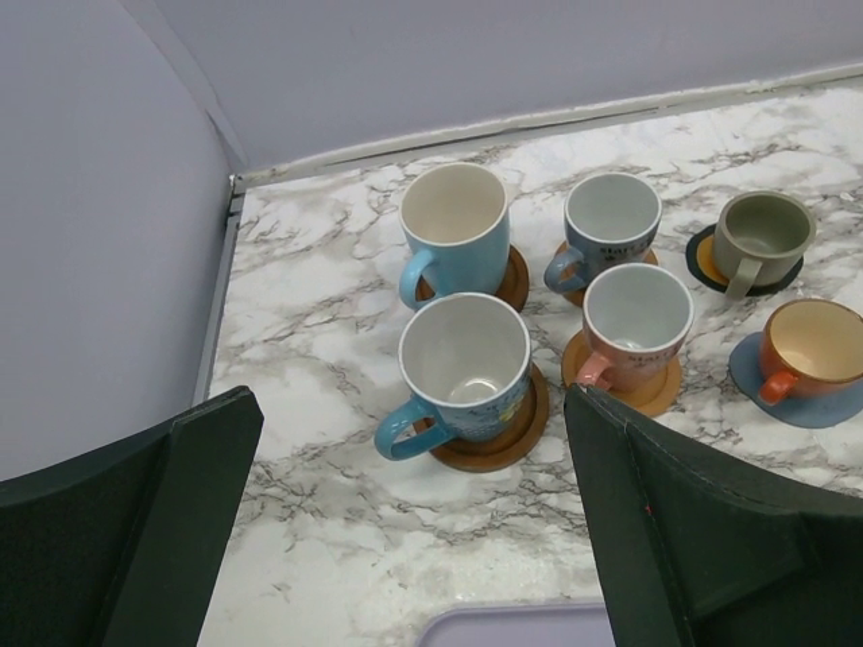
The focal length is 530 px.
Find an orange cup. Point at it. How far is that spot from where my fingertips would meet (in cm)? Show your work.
Where the fingertips would meet: pixel (410, 396), depth ≈ 14.9 cm
Orange cup: pixel (811, 357), depth ≈ 35.7 cm
Forward = object depth - fingertip depth = 35.7 - 14.9 = 20.8 cm
Right of the fingertips ≈ 26.2 cm
Down from the fingertips ≈ 0.0 cm
Distance = √(forward² + right² + down²) = √(20.8² + 26.2² + 0.0²) = 33.5 cm
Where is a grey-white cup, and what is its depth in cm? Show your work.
Position in the image: (765, 228)
Edges: (742, 194), (780, 279)
Span in pixels = √((780 - 742)² + (279 - 194)²) = 93 px
Real span ≈ 7.3 cm
Depth = focal length × real span / span in pixels = 530 × 7.3 / 93 = 41.6 cm
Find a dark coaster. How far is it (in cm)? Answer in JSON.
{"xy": [699, 248], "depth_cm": 46.6}
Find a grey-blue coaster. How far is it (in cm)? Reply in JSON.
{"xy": [823, 411], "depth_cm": 37.7}
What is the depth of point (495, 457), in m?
0.392
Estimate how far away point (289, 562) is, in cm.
38.9
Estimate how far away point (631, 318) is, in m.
0.392
